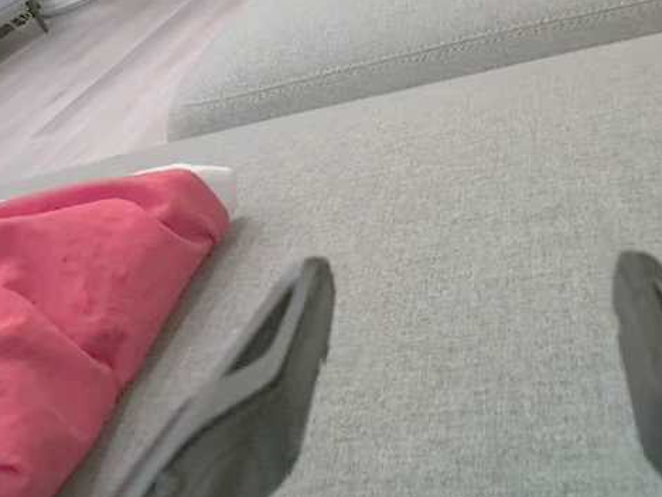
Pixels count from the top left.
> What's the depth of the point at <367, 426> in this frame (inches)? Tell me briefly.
7.8 inches from the camera.
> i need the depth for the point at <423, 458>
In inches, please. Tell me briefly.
The point at <423, 458> sits about 7.2 inches away.
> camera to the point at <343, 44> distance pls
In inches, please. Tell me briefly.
Around 23.6 inches.
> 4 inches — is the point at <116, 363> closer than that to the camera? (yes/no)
no
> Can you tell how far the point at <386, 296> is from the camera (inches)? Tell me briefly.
Approximately 9.3 inches.
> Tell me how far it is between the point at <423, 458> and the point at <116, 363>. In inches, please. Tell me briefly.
About 4.5 inches apart.
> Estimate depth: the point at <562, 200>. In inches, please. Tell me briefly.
9.4 inches from the camera.
